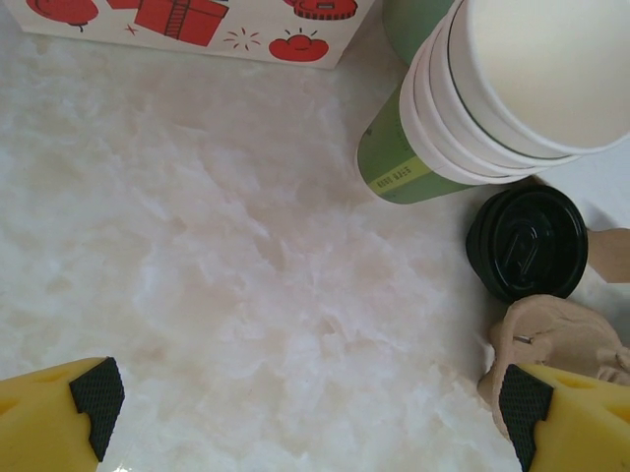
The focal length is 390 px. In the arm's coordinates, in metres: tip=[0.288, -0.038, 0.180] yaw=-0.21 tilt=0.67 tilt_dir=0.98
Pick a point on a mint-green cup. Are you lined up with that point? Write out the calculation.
Mint-green cup: pixel (409, 20)
Going straight down, the gripper lands at: (238, 330)
Error right in the image ~ 0.114 m
Error up in the image ~ 0.226 m
Image right, in the arm's axes = (cos(yaw), sin(yaw)) = (cos(-0.21), sin(-0.21)) = (0.978, -0.208)
Image up, in the arm's axes = (-sin(yaw), cos(yaw)) = (0.208, 0.978)
Move = error right * image right + error up * image up = 0.114 * (0.978, -0.208) + 0.226 * (0.208, 0.978) = (0.159, 0.197) m
Goal = tip + move = (0.288, -0.038) + (0.159, 0.197) = (0.447, 0.159) m
Length of the move = sqrt(0.159**2 + 0.197**2) = 0.253 m
Lined up (within 0.02 m)? 0.253 >= 0.02, so no
